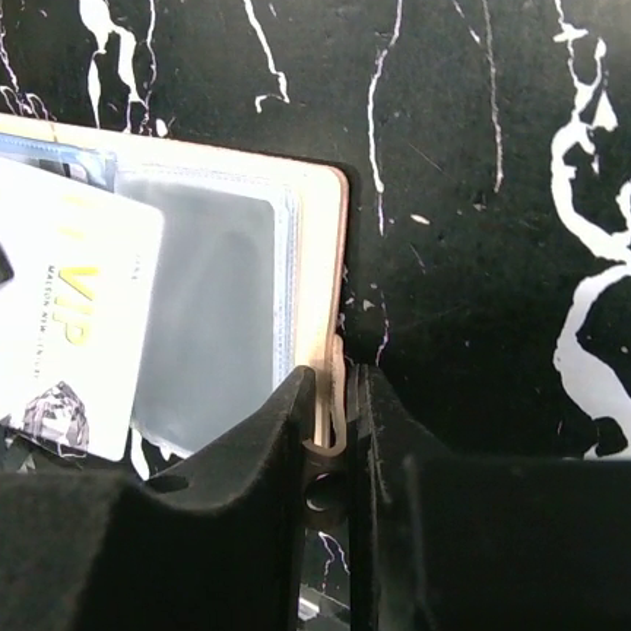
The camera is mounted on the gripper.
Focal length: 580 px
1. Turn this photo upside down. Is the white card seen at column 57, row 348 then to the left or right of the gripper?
Right.
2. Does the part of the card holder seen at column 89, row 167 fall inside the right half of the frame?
No.
